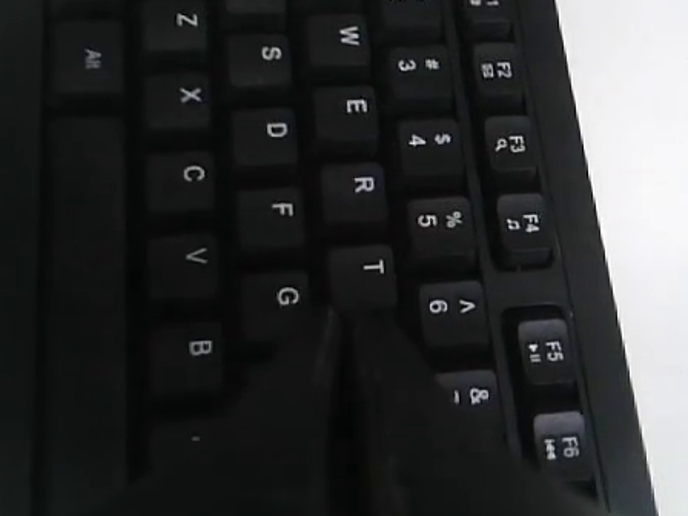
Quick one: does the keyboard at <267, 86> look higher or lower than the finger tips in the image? Higher.
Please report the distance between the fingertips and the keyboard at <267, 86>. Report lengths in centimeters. 8.0cm.
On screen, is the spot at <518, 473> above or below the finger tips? Below.
